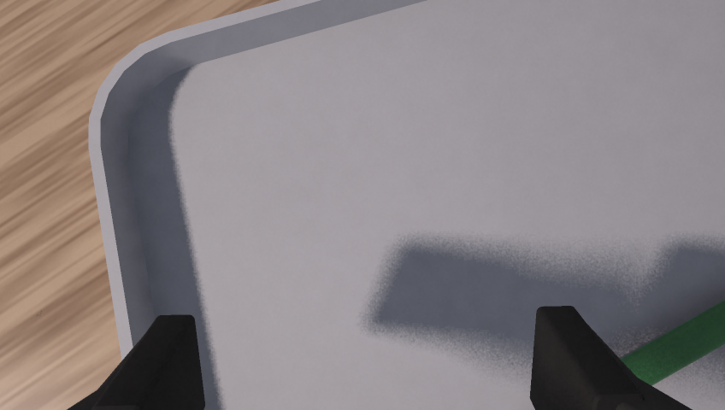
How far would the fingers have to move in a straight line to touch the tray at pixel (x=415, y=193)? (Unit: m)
roughly 0.070 metres

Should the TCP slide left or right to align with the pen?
right

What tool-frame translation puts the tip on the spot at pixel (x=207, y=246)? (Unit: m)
left 0.053 metres, then up 0.003 metres, then forward 0.062 metres

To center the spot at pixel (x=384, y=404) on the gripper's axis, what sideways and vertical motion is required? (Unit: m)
right 0.006 metres, then down 0.038 metres

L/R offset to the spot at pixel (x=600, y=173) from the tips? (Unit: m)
right 0.076 metres

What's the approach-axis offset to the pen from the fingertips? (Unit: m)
roughly 0.027 metres

